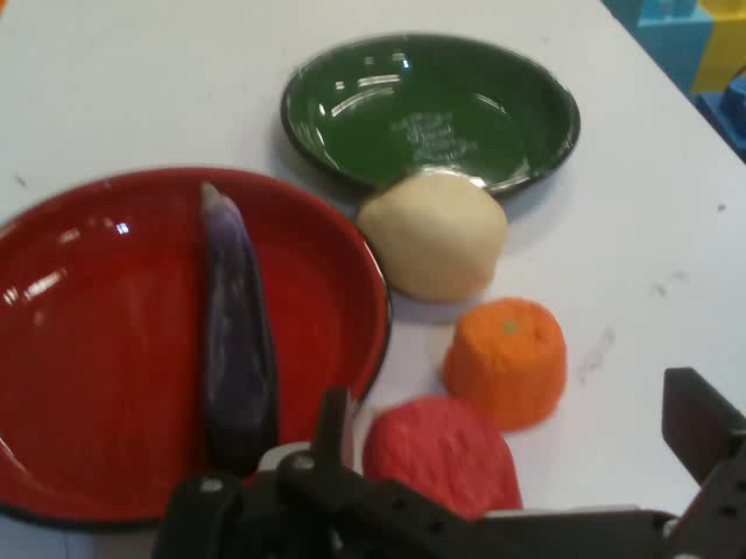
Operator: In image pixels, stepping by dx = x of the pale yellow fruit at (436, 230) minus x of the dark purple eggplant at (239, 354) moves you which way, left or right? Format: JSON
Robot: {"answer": "right"}
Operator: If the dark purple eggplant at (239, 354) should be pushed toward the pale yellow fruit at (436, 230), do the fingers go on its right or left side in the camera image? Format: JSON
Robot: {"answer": "left"}
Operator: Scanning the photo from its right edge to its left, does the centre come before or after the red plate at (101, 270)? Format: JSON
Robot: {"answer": "before"}
